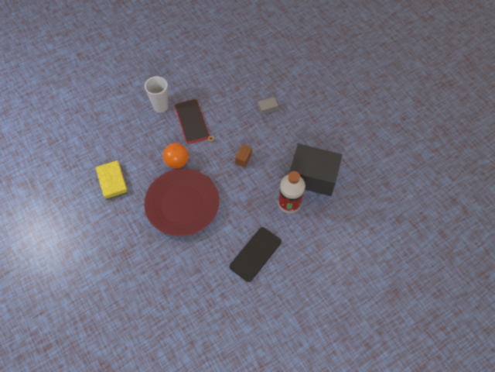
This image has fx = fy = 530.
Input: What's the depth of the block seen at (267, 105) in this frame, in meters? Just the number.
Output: 1.60
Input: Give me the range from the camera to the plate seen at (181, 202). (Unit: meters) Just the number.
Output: 1.47
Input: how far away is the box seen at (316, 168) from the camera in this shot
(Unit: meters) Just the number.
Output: 1.43
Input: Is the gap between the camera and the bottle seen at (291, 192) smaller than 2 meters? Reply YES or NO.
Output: YES
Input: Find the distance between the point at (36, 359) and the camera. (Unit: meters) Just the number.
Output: 1.27
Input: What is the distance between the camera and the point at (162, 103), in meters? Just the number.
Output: 1.57
